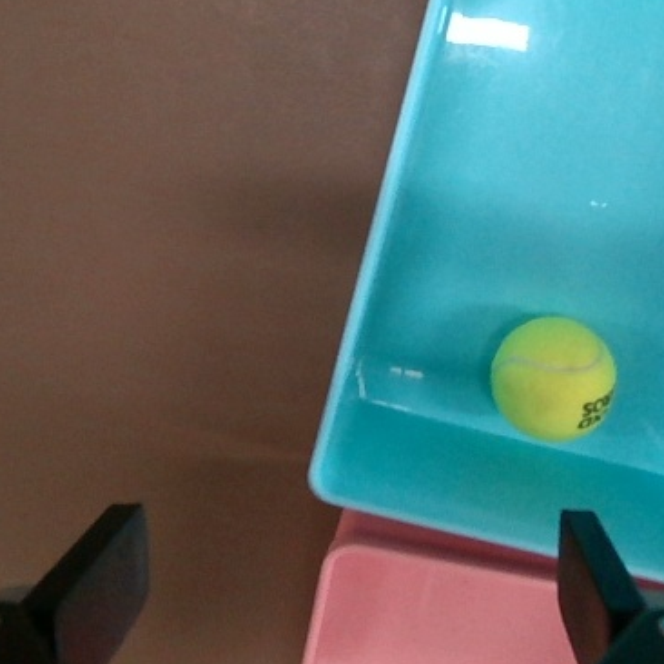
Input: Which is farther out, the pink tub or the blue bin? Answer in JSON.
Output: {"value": "pink tub"}
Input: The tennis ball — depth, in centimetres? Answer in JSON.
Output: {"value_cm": 36.1}
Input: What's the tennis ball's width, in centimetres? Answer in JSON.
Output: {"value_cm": 6.7}
